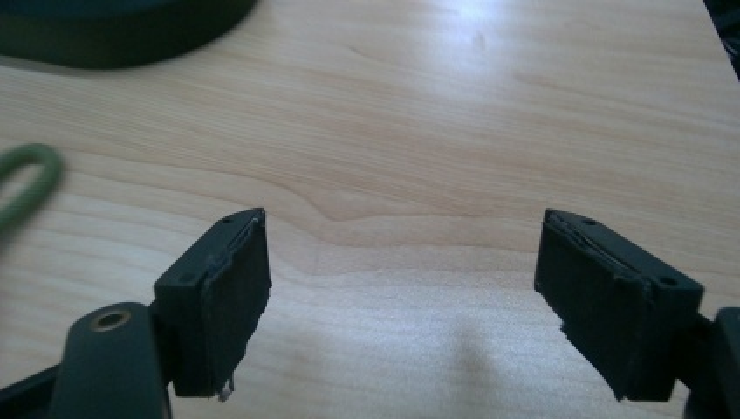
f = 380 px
In camera coordinates, the point at 494,402 has a depth of 0.120 metres.
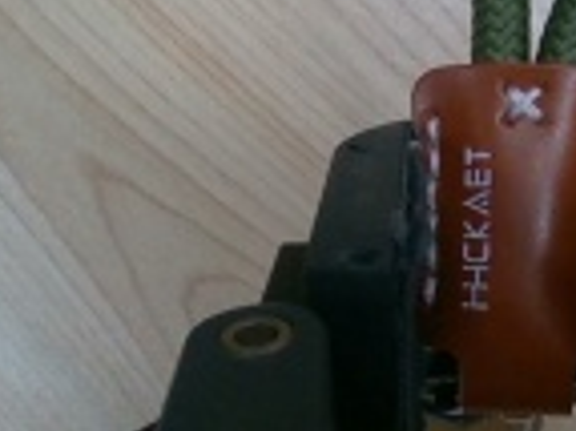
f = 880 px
In camera coordinates, the point at 517,400 has a depth of 0.089 metres.
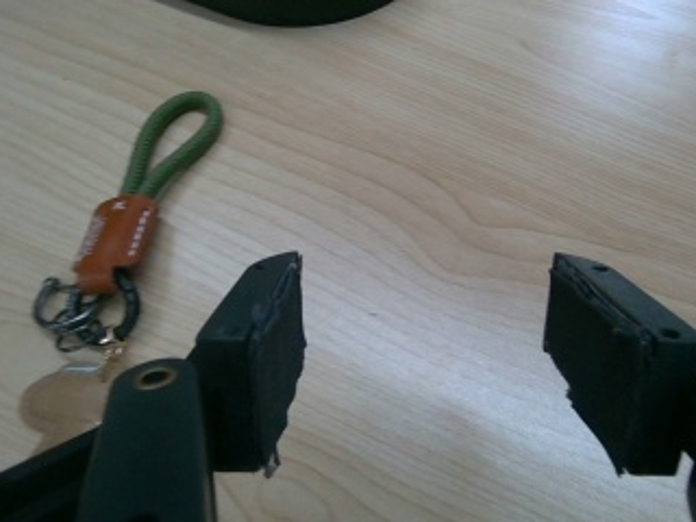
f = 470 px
In camera coordinates, the point at 457,401 has a depth of 0.157 metres.
